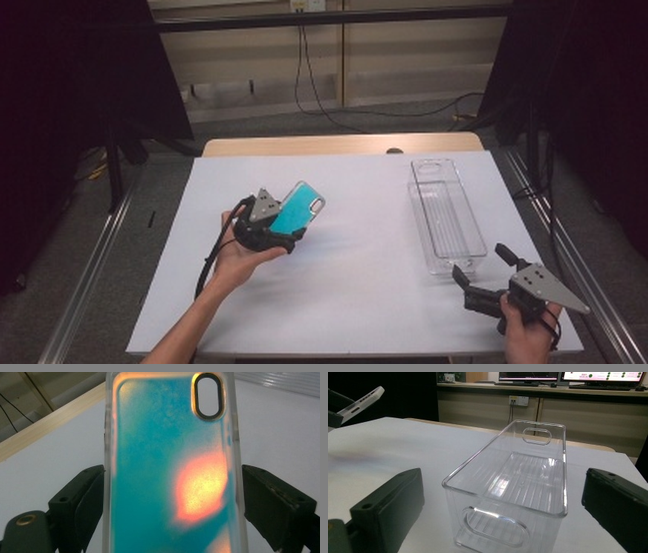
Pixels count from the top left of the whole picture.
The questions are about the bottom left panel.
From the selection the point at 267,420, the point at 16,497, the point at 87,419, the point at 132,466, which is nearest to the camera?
the point at 132,466

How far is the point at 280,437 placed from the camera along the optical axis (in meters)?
0.224

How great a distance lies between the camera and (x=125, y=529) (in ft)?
0.260

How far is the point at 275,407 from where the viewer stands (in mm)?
259

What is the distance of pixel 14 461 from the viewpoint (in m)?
0.261

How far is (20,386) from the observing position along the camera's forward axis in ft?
3.531

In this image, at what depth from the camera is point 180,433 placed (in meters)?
0.087

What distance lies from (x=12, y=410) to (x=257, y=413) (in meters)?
1.366

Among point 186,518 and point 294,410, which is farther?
point 294,410

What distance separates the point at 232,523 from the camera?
81mm

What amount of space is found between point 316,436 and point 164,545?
0.794ft

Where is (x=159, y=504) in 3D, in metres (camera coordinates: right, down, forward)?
(0.000, 0.019, 0.082)

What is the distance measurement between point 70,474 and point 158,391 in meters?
0.191

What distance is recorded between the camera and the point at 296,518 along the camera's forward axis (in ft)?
0.204

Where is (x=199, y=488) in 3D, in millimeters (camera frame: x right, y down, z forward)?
(18, 12, 83)

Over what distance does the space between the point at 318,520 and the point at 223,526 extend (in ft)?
0.110

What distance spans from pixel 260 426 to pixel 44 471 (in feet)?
0.984

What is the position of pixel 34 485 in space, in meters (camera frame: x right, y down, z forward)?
(-0.166, 0.030, 0.227)

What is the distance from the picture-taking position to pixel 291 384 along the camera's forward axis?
28.7 cm

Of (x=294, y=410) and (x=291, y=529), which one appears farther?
(x=294, y=410)

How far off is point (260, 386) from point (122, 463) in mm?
307

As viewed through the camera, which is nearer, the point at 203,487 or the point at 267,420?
the point at 203,487

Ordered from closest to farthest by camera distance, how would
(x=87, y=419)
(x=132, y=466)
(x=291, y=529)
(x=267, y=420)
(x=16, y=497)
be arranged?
(x=291, y=529), (x=132, y=466), (x=16, y=497), (x=267, y=420), (x=87, y=419)
